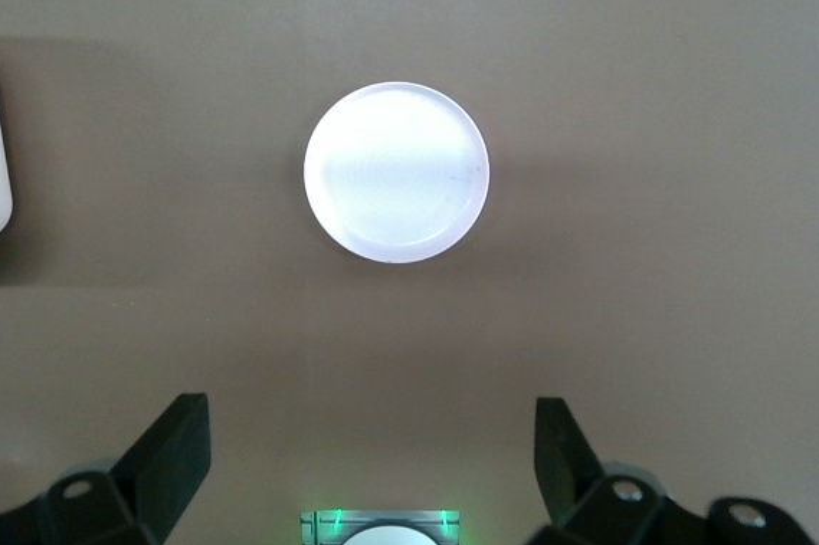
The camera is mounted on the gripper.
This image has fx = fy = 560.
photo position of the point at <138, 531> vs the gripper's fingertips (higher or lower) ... lower
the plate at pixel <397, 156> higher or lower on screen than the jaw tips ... higher
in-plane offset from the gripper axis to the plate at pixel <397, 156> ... left by 3 millimetres; up by 66 millimetres
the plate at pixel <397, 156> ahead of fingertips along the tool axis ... 415 millimetres
